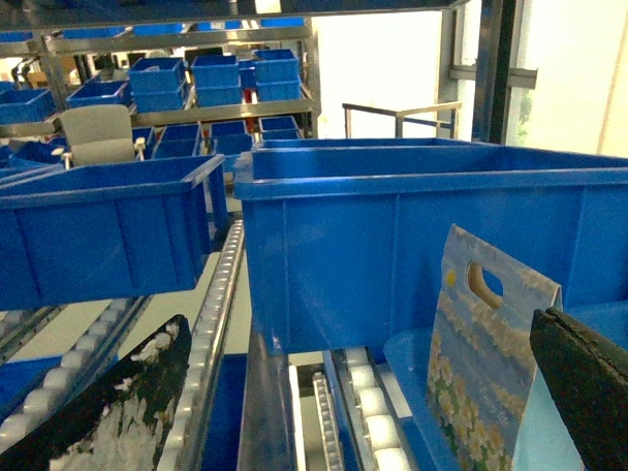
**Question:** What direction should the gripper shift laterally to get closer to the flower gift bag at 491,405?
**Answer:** Right.

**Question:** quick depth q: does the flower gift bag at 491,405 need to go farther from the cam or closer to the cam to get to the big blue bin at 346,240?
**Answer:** Farther.

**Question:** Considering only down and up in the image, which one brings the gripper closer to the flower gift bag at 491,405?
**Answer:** Down.

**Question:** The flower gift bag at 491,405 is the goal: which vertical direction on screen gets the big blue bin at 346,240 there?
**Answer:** Down.

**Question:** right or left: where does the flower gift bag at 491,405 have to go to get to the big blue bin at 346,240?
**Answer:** Left.

